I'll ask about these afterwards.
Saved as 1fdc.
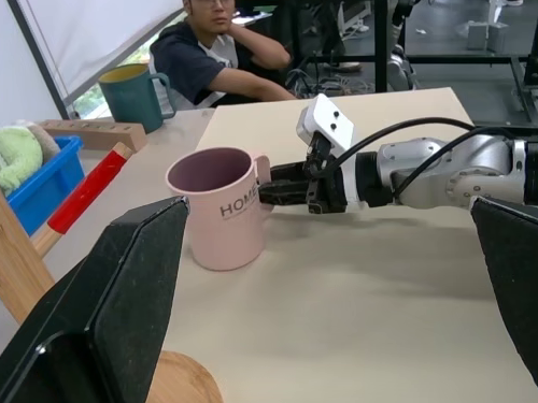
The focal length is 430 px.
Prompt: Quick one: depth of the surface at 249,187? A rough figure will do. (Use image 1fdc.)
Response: 404 mm

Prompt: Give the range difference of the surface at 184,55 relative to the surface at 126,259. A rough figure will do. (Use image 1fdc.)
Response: 1061 mm

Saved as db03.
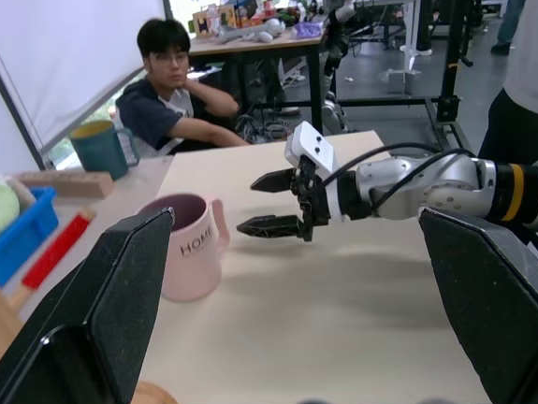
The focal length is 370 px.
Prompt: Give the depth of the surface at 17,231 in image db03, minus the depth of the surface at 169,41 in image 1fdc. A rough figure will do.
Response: -574 mm

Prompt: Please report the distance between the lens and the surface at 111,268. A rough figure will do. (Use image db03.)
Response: 69 mm

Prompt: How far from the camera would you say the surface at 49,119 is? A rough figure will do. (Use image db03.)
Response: 989 mm

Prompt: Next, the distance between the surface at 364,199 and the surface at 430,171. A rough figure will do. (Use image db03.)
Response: 71 mm

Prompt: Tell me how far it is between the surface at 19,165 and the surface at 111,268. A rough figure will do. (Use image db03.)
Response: 1021 mm

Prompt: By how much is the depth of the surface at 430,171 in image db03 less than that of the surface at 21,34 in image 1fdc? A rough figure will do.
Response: 541 mm

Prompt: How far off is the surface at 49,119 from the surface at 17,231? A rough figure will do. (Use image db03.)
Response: 532 mm

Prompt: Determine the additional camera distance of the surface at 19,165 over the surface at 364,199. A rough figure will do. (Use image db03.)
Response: 501 mm

